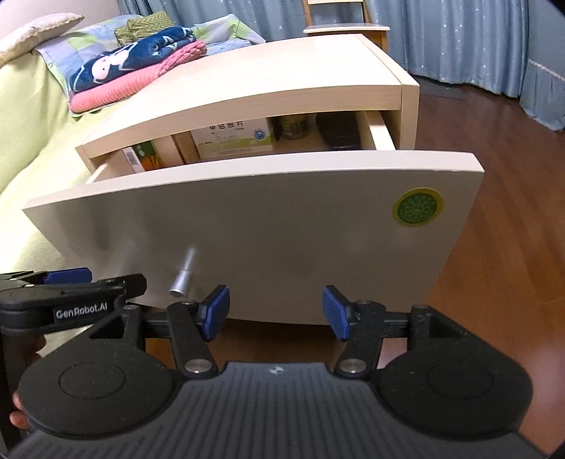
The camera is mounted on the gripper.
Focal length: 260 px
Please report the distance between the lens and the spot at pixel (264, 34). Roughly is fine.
1.47 m

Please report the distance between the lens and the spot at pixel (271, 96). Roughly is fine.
0.21 m

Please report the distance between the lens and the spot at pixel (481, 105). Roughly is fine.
1.07 m

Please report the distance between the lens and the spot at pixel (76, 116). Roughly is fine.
0.81 m

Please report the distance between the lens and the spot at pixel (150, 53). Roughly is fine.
0.68 m

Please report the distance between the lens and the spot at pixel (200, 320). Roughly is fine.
0.08 m

